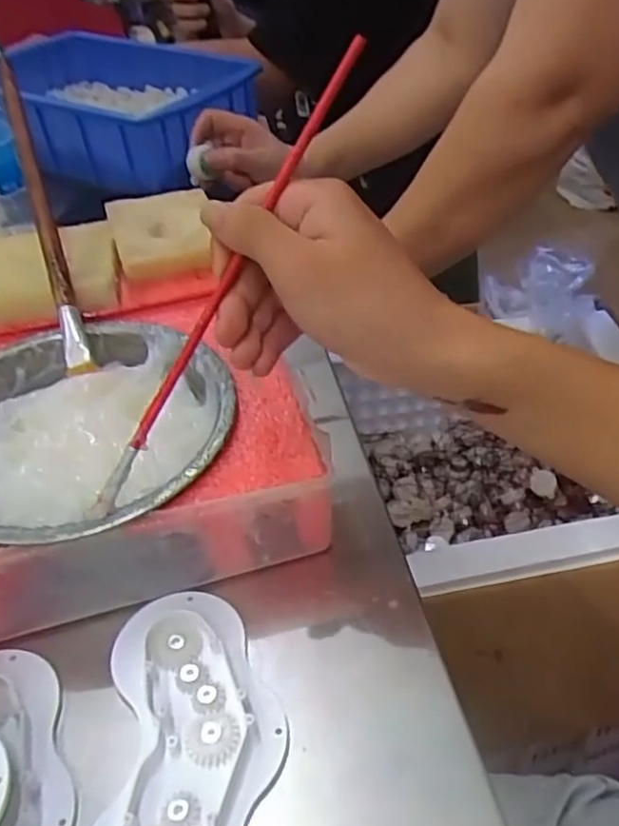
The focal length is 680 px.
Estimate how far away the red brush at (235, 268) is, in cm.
31.3
